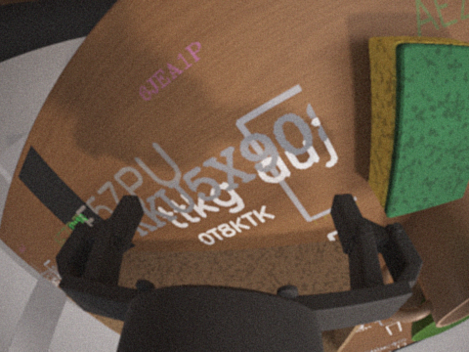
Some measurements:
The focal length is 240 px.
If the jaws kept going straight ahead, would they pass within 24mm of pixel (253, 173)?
yes
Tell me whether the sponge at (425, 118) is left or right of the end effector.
right
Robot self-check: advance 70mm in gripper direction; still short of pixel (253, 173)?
no
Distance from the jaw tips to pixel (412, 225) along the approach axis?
0.024m
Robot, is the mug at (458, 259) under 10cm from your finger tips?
no
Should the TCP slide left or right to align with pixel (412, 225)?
right
